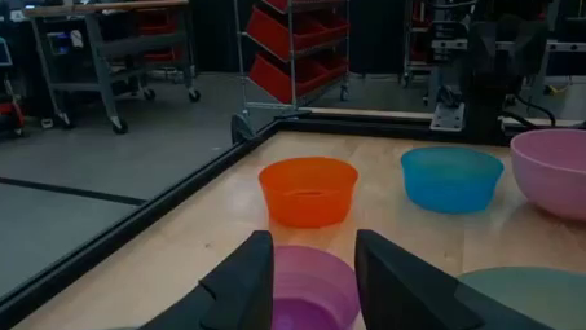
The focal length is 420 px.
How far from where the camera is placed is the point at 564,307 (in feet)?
0.882

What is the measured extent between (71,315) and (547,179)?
0.488 meters

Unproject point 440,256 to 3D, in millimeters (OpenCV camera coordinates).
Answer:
(145, 90, 412)

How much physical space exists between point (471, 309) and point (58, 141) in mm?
3603

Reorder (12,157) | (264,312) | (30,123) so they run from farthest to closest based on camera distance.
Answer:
(30,123) > (12,157) > (264,312)

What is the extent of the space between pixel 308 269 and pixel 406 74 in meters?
3.420

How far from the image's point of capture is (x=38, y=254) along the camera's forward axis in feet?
5.798

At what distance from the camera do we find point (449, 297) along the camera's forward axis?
0.070 metres

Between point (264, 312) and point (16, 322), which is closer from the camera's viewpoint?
point (264, 312)

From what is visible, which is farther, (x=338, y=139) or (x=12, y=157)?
(x=12, y=157)

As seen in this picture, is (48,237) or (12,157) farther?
(12,157)

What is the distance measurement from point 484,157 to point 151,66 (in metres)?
3.560

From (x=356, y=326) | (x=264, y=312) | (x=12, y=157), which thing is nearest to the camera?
(x=264, y=312)

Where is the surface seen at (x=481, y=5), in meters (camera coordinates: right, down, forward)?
(0.240, -0.202, 0.542)

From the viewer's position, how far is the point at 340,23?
339.2 cm

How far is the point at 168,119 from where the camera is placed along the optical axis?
3.565m

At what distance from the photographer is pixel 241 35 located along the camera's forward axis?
304.5 centimetres

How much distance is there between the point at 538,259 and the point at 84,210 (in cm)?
217.5

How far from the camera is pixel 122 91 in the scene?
364.7 cm

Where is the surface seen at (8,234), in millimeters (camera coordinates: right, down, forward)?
(-1353, 332, 1926)

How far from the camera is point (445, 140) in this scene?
733 mm

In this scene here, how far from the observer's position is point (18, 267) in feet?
5.510

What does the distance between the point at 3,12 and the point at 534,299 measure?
3.995m
